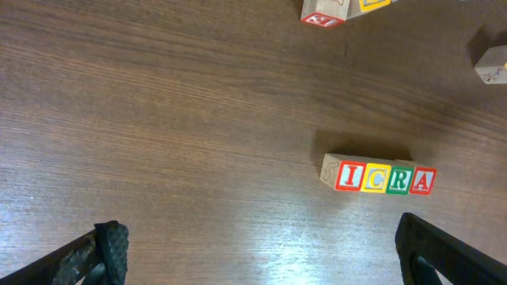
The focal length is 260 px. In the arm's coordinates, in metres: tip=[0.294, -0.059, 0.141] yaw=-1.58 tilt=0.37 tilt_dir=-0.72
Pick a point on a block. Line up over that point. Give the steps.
Block: pixel (489, 67)
Where the gripper would land: (213, 150)
Gap right in the image ≈ 0.306 m
Gap up in the image ≈ 0.084 m
Image right, in the arm's axes = (cos(yaw), sin(yaw)) = (cos(-1.58), sin(-1.58)) = (-0.009, -1.000)
Image up, in the arm's axes = (-sin(yaw), cos(yaw)) = (1.000, -0.009)
Move = gap right × image right + gap up × image up = 0.306 × (-0.009, -1.000) + 0.084 × (1.000, -0.009) = (0.081, -0.307) m
Target = tip + move = (0.294, -0.059) + (0.081, -0.307) = (0.375, -0.366) m
Length of the move = √(0.081² + (-0.307)²) = 0.318 m
Lined up before moving (within 0.02 m)? 0.318 ≥ 0.02, so no
